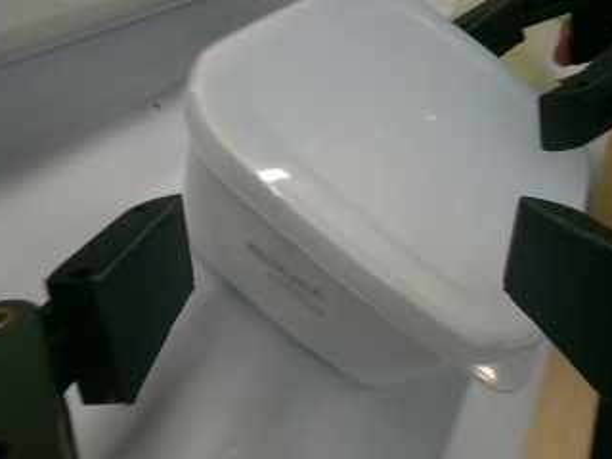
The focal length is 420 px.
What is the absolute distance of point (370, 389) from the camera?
0.476 feet

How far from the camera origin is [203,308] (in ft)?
0.46

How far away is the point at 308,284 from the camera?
113 millimetres

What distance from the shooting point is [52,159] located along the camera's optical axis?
147mm

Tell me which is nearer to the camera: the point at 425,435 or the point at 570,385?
the point at 425,435

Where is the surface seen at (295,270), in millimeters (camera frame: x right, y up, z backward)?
(-3, -11, -111)

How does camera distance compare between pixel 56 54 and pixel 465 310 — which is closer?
pixel 465 310

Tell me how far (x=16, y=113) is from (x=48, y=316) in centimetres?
11.2

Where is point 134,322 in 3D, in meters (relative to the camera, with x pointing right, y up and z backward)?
(-0.033, -0.018, -0.082)

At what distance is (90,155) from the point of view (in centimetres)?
15.3

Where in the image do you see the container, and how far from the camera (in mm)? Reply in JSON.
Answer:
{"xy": [366, 192], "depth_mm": 102}

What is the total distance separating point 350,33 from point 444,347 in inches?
3.98

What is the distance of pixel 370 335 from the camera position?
0.12 m

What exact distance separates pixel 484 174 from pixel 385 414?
87mm

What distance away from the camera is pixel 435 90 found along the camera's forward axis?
0.446 ft

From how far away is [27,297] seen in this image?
4.85 inches

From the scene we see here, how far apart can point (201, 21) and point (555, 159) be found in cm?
17.6

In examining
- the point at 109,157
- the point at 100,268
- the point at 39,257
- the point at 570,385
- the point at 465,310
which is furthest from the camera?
the point at 570,385
